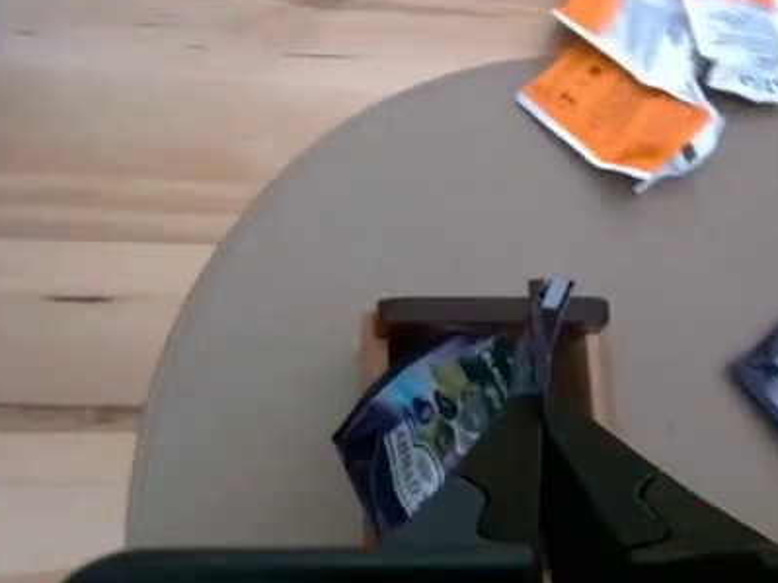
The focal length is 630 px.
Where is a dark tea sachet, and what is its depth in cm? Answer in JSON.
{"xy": [426, 410], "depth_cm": 17.0}
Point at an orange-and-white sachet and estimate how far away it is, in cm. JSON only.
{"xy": [745, 32], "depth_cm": 30.8}
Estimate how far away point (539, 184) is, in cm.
27.0
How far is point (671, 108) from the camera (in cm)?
28.4
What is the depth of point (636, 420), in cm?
25.1
